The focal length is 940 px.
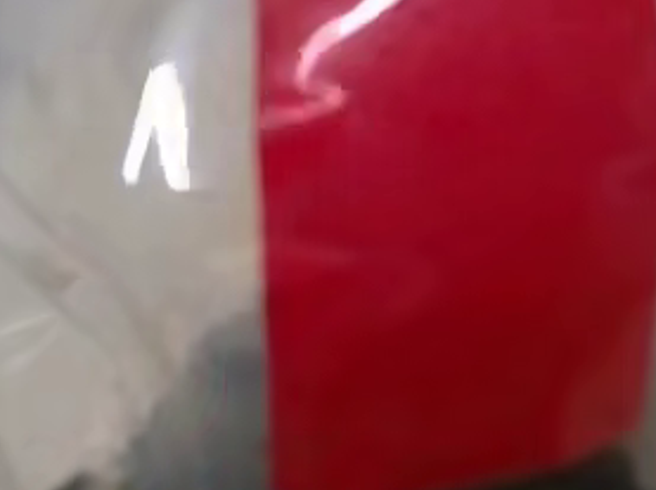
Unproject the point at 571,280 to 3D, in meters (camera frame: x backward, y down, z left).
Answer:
(-0.120, 0.004, -0.032)

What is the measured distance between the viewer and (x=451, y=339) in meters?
0.115

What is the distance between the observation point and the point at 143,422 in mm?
120

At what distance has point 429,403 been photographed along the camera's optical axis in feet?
0.370

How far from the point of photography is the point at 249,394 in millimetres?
119

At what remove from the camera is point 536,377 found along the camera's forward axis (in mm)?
114

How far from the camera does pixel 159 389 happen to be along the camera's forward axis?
12.3 centimetres

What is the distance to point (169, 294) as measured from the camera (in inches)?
5.26

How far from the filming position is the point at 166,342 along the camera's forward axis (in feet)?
0.419

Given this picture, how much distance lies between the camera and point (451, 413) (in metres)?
0.112
